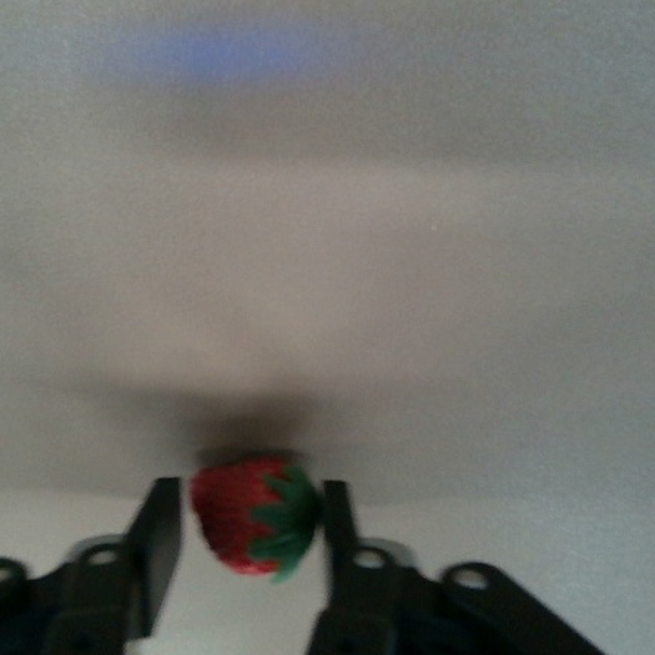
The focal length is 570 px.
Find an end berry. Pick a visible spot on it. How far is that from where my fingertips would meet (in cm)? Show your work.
Where the fingertips would meet: at (252, 512), depth: about 16.4 cm
End berry: at (250, 516), depth: about 14.0 cm
Ahead = object depth - fingertip depth = 14.0 - 16.4 = -2.4 cm
Right of the fingertips: about 0.1 cm
Down from the fingertips: about -0.8 cm
Total distance = sqrt(ahead^2 + right^2 + down^2) = sqrt((-2.4)^2 + 0.1^2 + (-0.8)^2) = 2.5 cm
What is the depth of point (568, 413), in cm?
15.3
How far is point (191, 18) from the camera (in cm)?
10.8
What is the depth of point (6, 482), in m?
0.170
